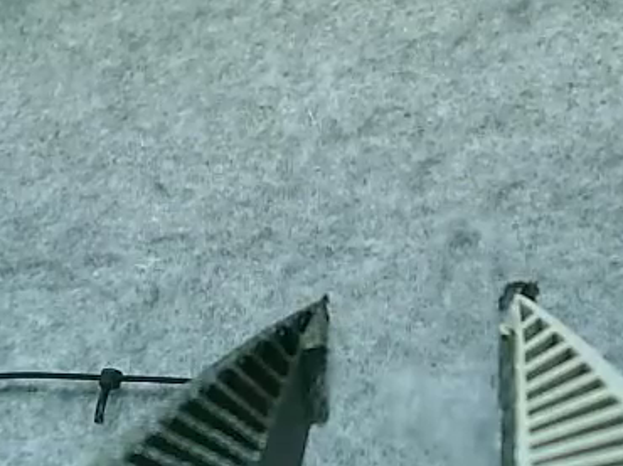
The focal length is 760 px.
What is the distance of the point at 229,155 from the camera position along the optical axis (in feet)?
0.76

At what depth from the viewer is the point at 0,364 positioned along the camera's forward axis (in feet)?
0.73

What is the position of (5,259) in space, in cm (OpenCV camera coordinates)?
(-9.3, 0.8, 23.9)

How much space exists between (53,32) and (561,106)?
0.18 m

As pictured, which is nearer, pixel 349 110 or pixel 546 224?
pixel 546 224

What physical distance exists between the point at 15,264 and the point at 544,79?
6.52 inches

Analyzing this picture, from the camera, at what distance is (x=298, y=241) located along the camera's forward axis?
211mm

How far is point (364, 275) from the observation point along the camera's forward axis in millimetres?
201

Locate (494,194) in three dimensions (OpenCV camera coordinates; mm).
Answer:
(49, -10, 200)

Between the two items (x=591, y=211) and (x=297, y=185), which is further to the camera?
(x=297, y=185)

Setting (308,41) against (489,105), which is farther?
(308,41)

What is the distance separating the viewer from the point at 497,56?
0.22 m

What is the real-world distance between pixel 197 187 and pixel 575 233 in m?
0.11

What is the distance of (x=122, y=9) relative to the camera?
0.886ft

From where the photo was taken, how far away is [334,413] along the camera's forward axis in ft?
0.62

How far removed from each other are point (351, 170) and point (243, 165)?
0.03 metres

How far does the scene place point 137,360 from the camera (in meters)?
0.21
